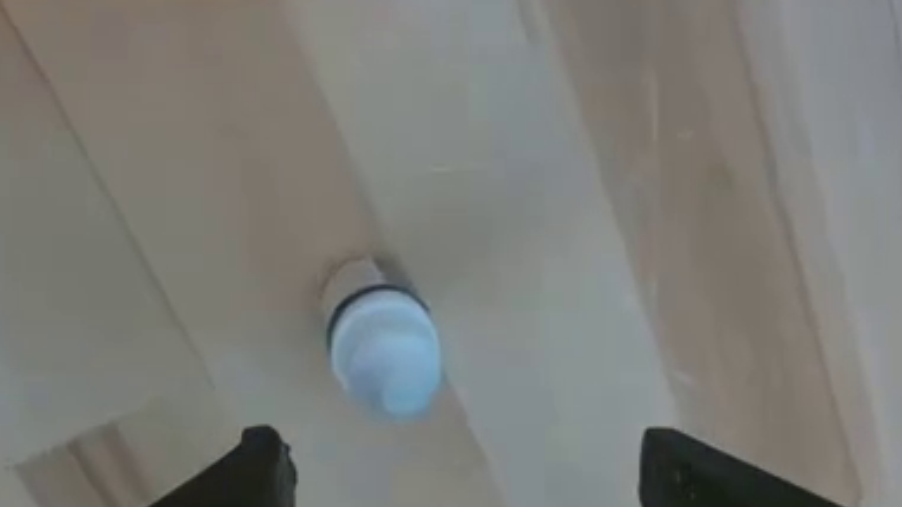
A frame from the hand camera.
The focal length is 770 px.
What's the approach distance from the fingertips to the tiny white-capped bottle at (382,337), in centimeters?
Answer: Looks like 2.8 cm.
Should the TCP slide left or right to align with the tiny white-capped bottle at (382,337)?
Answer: Left.
